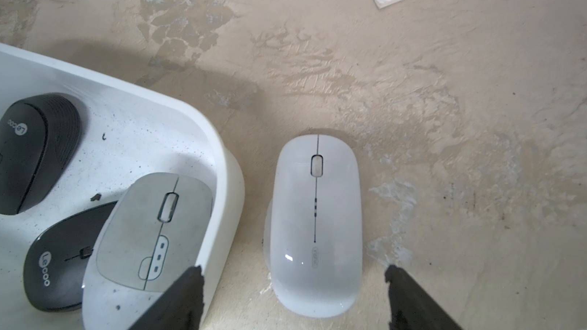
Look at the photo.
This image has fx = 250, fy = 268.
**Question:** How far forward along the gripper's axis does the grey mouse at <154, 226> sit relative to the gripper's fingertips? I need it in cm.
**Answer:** 5.2

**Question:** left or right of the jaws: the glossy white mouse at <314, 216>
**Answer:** right

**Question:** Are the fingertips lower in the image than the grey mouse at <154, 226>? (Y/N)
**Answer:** Y

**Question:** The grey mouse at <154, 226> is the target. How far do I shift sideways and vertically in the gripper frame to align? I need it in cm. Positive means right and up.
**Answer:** -8.9, -2.4

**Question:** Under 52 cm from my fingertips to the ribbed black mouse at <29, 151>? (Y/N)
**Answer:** Y

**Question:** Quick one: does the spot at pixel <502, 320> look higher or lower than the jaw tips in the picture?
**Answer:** lower

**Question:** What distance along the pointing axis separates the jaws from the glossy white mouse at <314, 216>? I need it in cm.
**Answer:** 5.4

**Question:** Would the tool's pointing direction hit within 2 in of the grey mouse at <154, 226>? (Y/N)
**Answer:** N

